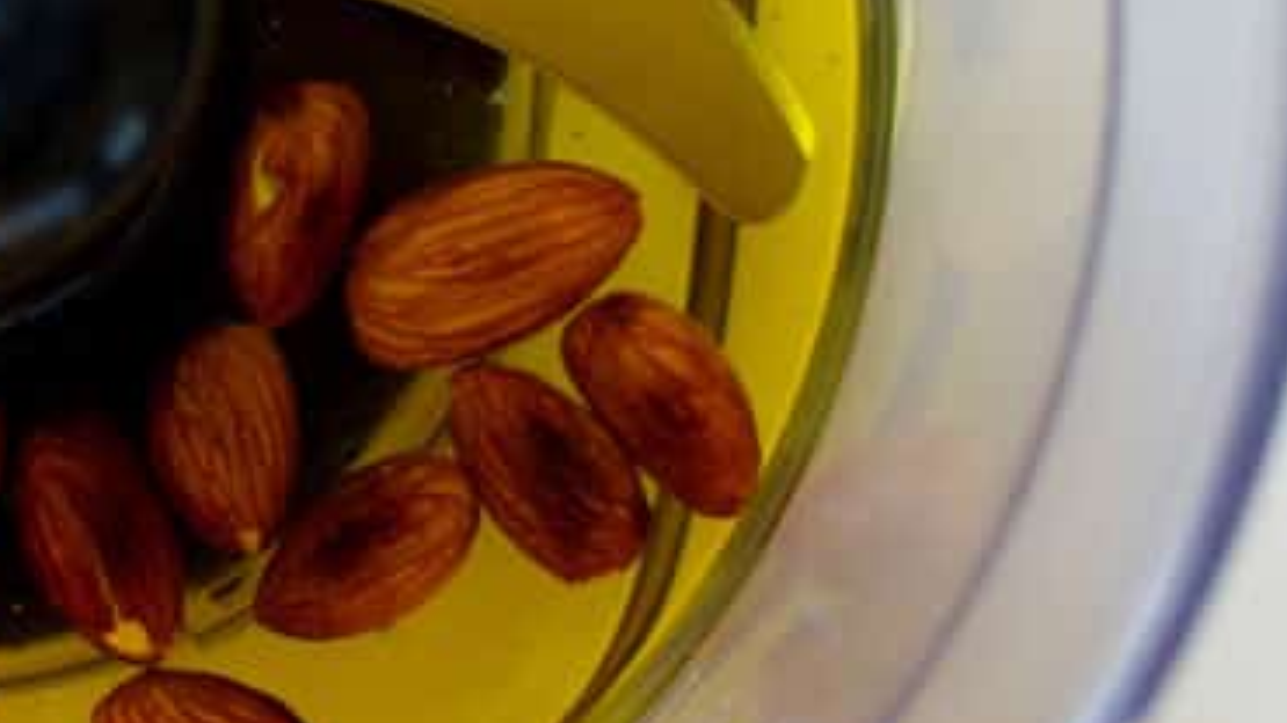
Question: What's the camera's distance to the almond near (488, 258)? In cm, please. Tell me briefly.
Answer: About 36.9 centimeters.

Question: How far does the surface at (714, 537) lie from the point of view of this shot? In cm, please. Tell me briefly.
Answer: 37.3 centimeters.

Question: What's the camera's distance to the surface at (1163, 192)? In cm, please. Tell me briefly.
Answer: 34.9 centimeters or so.

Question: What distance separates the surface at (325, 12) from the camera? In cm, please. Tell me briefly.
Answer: 37.2 centimeters or so.

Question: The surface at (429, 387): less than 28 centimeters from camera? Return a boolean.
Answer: False

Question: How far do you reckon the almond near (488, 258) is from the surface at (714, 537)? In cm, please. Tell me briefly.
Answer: Best guess: 2.8 centimeters.

